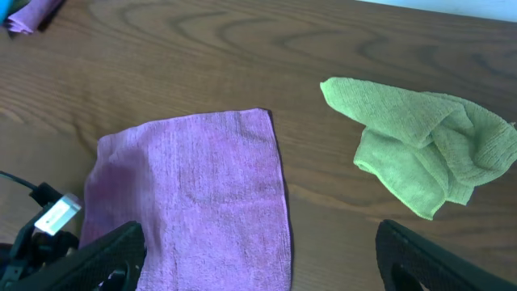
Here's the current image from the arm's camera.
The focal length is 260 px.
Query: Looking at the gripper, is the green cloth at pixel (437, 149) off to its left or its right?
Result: Relative to the gripper, the green cloth at pixel (437, 149) is on the right.
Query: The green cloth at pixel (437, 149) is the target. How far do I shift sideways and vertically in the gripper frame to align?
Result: The sideways and vertical offset from the gripper's axis to the green cloth at pixel (437, 149) is 23.8 centimetres right and 7.7 centimetres down.
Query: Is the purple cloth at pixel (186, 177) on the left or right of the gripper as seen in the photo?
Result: Measured against the claw, the purple cloth at pixel (186, 177) lies left.
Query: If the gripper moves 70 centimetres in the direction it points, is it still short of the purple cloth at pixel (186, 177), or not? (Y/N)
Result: N
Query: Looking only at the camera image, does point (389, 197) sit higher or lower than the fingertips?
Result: Point (389, 197) is higher in the camera image.
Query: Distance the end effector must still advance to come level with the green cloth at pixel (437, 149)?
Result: The forward distance from the fingertips along the approach axis to the green cloth at pixel (437, 149) is 24.0 centimetres.
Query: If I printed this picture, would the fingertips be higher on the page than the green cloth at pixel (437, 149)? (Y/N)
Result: N.
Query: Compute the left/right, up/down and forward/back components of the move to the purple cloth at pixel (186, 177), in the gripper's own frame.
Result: The hand-frame displacement from the fingertips to the purple cloth at pixel (186, 177) is 10.8 centimetres left, 14.1 centimetres down and 27.0 centimetres forward.
